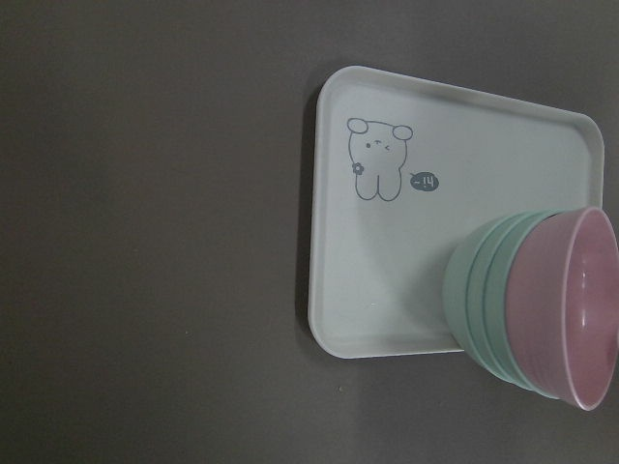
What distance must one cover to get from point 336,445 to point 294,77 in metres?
0.28

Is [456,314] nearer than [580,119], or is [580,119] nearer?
[456,314]

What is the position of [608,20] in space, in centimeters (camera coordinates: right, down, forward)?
(31.0, -22.2, 46.2)

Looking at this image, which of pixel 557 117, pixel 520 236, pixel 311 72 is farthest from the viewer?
pixel 557 117

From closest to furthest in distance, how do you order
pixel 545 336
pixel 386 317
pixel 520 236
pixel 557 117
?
pixel 545 336 → pixel 520 236 → pixel 386 317 → pixel 557 117

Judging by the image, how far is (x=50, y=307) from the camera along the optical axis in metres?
0.28

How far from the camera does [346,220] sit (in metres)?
0.35

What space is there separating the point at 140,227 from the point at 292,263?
0.11 meters

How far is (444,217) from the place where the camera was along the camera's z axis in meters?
0.39

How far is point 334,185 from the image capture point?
347mm

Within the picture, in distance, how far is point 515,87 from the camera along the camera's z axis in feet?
1.36

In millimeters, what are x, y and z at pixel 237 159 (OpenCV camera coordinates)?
(-51, -54, 318)

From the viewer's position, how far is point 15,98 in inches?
10.48

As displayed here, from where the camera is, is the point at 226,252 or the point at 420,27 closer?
the point at 226,252

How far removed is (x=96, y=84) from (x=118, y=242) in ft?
0.33

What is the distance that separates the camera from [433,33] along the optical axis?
14.93 inches

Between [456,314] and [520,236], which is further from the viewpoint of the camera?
[456,314]

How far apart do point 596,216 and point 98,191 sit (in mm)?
330

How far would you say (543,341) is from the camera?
0.27m

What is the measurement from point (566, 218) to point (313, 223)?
0.556ft

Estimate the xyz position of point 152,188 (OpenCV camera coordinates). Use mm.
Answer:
(-104, -30, 297)

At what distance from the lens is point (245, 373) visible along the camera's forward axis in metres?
0.32
